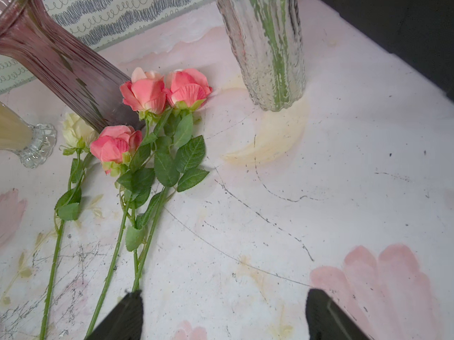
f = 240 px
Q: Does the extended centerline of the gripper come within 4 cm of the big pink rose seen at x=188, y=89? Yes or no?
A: no
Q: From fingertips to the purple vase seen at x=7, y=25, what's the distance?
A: 30.7 cm
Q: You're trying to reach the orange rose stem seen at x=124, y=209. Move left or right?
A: left
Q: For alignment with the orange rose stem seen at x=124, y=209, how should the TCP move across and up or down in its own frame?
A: left by 14.3 cm and down by 11.5 cm
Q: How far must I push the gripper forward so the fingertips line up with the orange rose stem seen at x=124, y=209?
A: 22.0 cm
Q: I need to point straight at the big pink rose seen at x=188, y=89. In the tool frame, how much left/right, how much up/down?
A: left by 5.2 cm and up by 2.8 cm
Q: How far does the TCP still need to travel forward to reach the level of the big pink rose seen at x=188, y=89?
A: 29.9 cm
